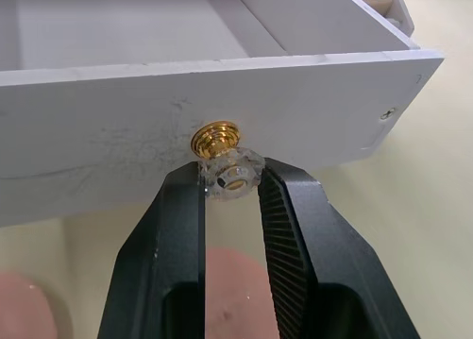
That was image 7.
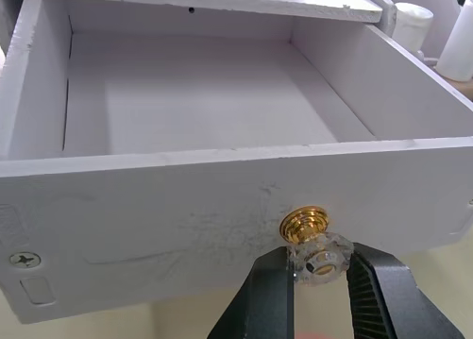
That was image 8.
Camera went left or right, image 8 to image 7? Right
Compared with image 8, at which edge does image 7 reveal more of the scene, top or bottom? Bottom
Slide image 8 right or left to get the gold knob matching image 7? Left
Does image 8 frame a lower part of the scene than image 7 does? No
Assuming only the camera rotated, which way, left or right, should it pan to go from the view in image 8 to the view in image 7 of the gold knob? Right
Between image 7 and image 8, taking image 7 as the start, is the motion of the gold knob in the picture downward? Yes
